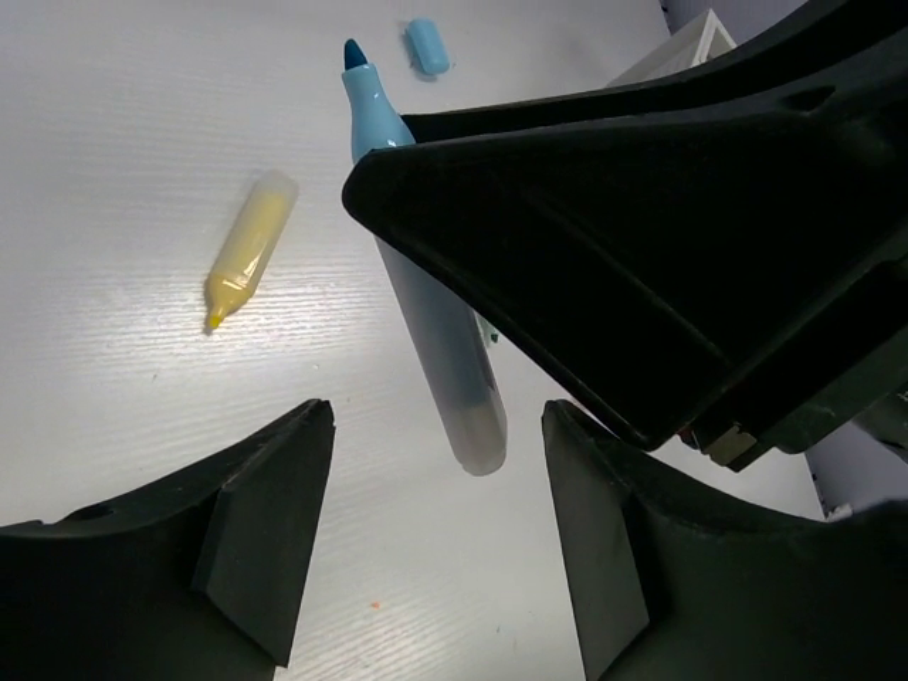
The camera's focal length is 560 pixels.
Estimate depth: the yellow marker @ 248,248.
around 30.2 cm
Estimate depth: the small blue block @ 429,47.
around 42.0 cm
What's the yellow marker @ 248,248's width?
around 2.5 cm
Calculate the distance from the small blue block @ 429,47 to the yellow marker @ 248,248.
around 23.0 cm
